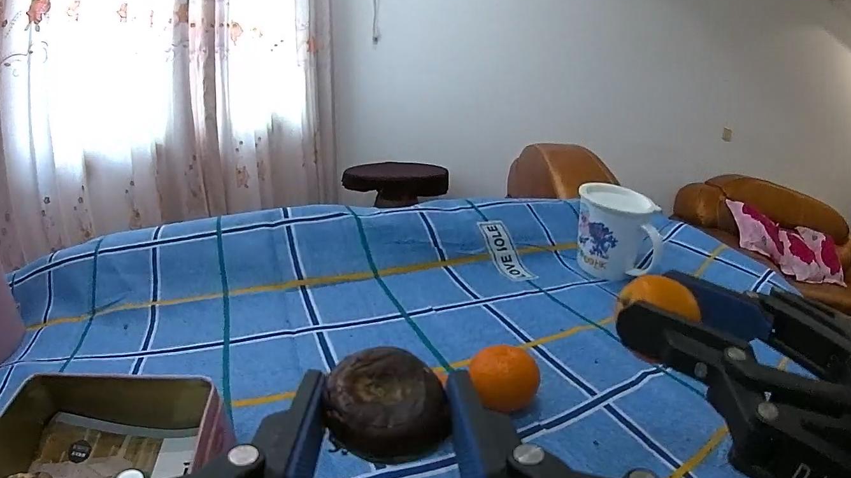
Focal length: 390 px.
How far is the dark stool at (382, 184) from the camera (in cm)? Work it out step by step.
Real span: about 58.6 cm
Endpoints: (342, 184), (448, 184)
Span in the image = 448 - 342 = 106 px
Depth = focal length * real span / span in the image = 390 * 58.6 / 106 = 215.6 cm
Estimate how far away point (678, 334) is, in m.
0.102
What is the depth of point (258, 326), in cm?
32.3
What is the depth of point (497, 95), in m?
2.208
